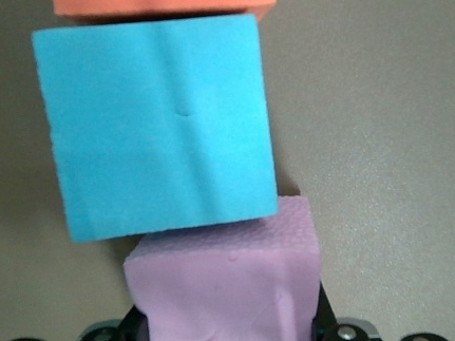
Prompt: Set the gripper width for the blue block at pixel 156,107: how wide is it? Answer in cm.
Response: approximately 5.8 cm

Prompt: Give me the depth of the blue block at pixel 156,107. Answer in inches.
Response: approximately 4.3 in

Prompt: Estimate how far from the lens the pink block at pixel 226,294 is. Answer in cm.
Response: approximately 11.9 cm

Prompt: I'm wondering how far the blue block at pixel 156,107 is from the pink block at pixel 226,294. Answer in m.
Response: approximately 0.057 m

